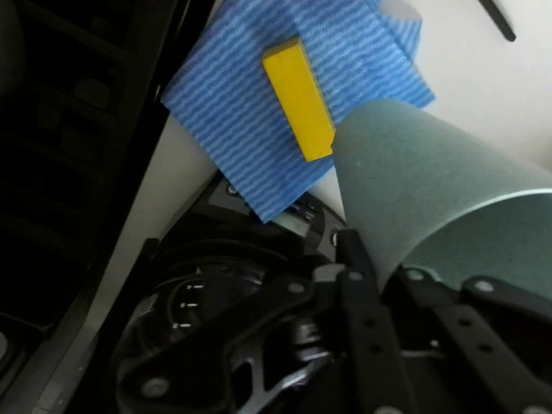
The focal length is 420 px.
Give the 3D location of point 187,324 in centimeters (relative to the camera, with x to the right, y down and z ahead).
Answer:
(-6.6, 8.7, 31.3)

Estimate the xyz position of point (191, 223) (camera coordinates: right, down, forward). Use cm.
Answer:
(-6.9, 1.3, 34.7)

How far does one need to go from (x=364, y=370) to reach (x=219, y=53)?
26.7 centimetres

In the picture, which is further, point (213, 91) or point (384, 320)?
point (213, 91)

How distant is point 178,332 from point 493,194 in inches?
9.96

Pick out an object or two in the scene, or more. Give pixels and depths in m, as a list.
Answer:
- cup (420, 167): 0.148 m
- blue cloth (227, 100): 0.322 m

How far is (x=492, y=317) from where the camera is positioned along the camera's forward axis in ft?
0.369

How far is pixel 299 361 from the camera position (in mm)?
122

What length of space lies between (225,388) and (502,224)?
151mm

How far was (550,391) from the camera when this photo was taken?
0.245 ft

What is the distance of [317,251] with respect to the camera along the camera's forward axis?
1.150ft

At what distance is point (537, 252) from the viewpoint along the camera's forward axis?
17.2 centimetres

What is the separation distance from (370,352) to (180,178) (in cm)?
31.3

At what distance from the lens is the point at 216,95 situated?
1.049ft

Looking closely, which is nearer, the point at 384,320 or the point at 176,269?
the point at 384,320

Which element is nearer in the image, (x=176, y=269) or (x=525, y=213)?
(x=525, y=213)

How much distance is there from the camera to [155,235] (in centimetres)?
41.7

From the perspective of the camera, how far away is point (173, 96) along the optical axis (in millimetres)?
320
